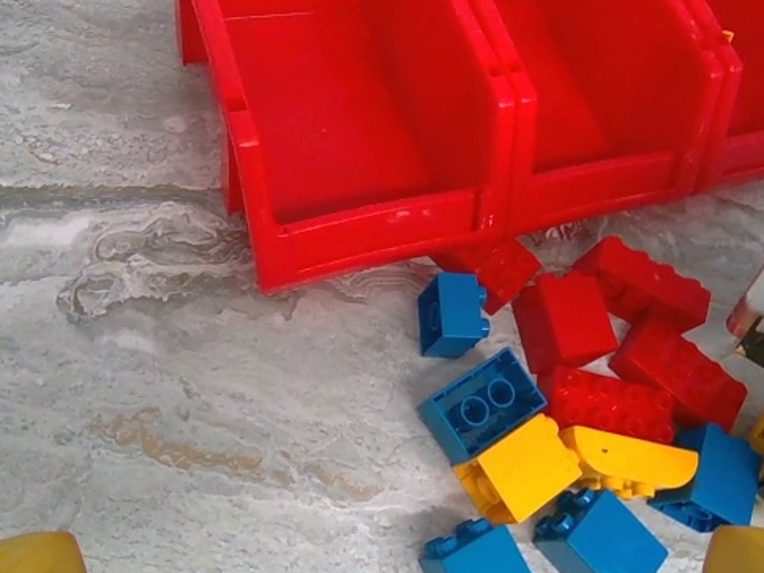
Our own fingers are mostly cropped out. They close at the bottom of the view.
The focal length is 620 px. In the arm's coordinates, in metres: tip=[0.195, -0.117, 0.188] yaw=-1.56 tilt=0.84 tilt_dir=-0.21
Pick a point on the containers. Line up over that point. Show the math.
Containers: at (374, 229)
Where the gripper would land: (284, 567)
Gap right in the picture ≈ 0.026 m
Gap up in the picture ≈ 0.139 m
Picture right, in the arm's axes = (cos(yaw), sin(yaw)) = (cos(-1.56), sin(-1.56)) = (0.011, -1.000)
Picture up, in the arm's axes = (-sin(yaw), cos(yaw)) = (1.000, 0.011)
Move = gap right × picture right + gap up × picture up = 0.026 × (0.011, -1.000) + 0.139 × (1.000, 0.011) = (0.139, -0.024) m
Target = tip + move = (0.195, -0.117) + (0.139, -0.024) = (0.334, -0.141) m
Length of the move = √(0.139² + (-0.024)²) = 0.141 m
Lined up already (within 0.02 m)? 0.141 ≥ 0.02, so no
